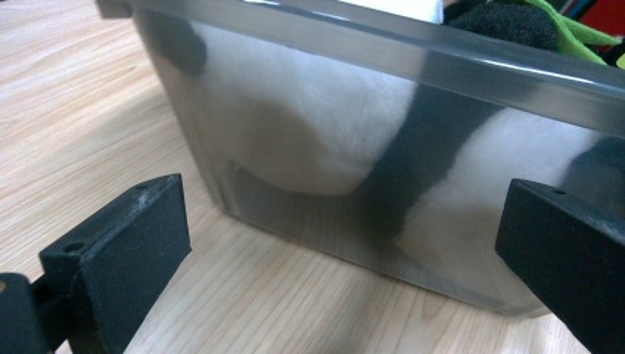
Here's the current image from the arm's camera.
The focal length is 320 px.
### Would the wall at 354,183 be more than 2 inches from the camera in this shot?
yes

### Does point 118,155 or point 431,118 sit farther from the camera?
point 118,155

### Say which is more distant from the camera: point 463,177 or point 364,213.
point 364,213

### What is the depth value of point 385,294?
6 inches

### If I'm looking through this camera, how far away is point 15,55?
10 inches

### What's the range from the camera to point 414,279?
6 inches

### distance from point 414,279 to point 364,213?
2 inches

